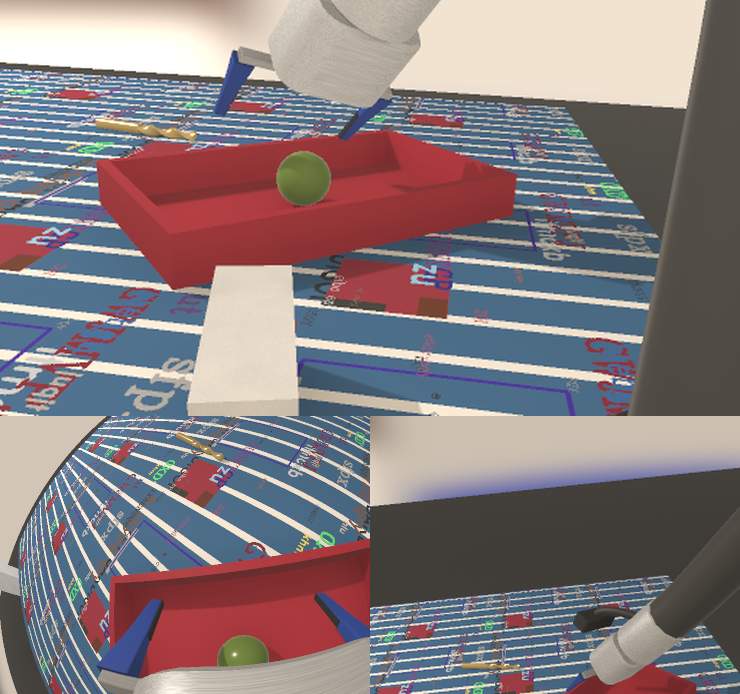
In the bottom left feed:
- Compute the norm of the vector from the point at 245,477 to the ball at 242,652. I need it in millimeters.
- 184 millimeters.
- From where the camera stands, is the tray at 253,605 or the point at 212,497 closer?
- The tray at 253,605.
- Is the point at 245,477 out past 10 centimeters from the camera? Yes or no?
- Yes.
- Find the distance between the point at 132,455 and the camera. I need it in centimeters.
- 30.5 centimeters.
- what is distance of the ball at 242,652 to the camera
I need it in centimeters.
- 9.9 centimeters.
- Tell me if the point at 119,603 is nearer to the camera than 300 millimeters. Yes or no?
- Yes.
